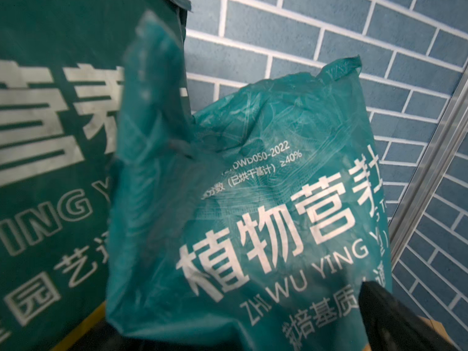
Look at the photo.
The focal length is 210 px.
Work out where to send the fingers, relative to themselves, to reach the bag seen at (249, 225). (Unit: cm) Travel 0.3 cm left, 3.1 cm up and 0.5 cm forward.
